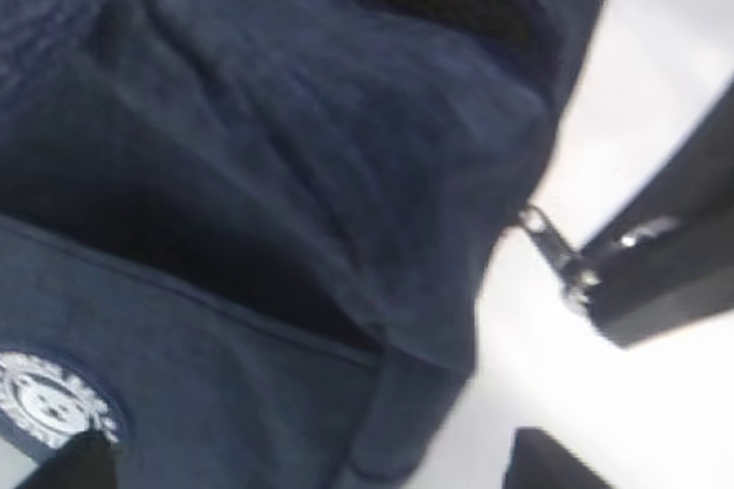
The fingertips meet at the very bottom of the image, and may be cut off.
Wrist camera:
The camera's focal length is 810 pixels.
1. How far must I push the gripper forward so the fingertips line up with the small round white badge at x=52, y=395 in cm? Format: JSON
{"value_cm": 6.0}
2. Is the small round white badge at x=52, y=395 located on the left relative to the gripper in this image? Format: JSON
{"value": true}
